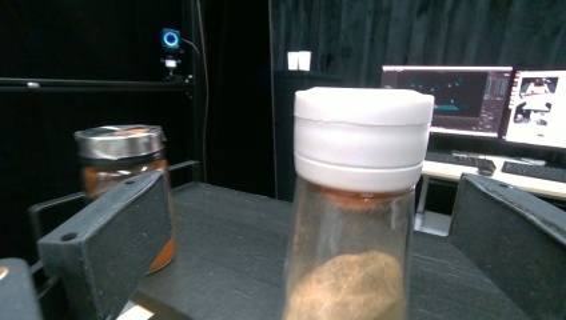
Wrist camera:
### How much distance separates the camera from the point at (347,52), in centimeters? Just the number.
230.9

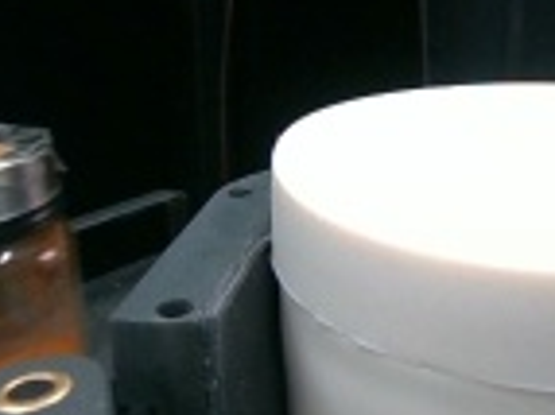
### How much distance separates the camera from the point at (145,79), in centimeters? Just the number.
141.4

